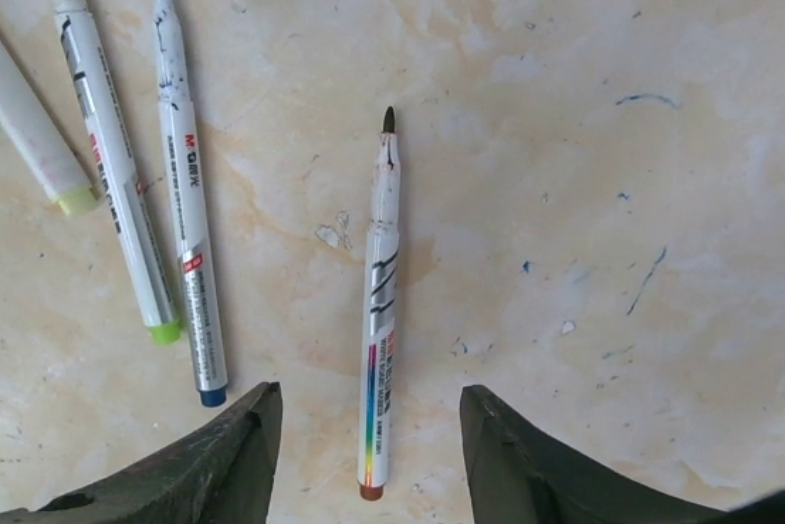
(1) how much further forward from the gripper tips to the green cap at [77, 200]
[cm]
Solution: Roughly 5.6 cm
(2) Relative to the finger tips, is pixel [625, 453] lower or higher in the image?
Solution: Lower
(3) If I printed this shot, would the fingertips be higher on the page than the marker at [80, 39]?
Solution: No
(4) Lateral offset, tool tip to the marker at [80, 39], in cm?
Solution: Left: 8.1 cm
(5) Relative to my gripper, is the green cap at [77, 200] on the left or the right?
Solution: Left
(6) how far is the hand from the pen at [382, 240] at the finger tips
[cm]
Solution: Roughly 4.6 cm
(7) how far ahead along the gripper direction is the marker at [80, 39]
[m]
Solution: Roughly 0.076 m
